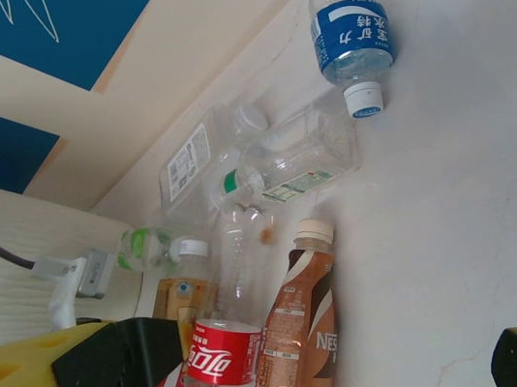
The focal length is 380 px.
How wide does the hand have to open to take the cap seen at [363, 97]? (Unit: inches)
About 1.2 inches.
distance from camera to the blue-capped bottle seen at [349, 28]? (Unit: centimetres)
The blue-capped bottle seen at [349, 28] sits about 30.2 centimetres away.
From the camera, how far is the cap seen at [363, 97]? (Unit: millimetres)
The camera is 312 millimetres from the cap seen at [363, 97].
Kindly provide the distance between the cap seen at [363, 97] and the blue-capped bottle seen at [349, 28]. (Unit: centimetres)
About 5.4 centimetres apart.
